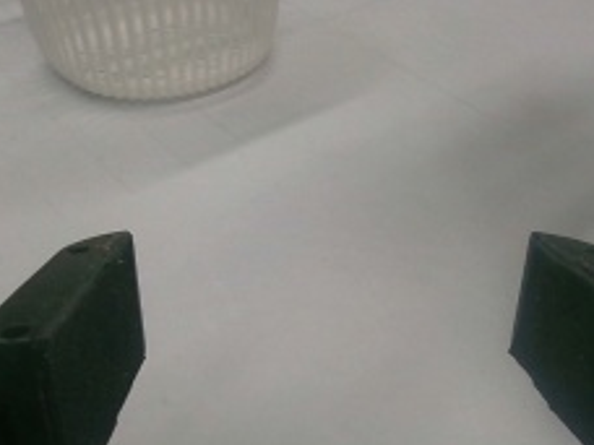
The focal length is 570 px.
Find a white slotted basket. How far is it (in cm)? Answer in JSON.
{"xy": [134, 45], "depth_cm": 25.8}
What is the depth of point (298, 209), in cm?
24.5
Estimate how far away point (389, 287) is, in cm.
22.2
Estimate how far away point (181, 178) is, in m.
0.252
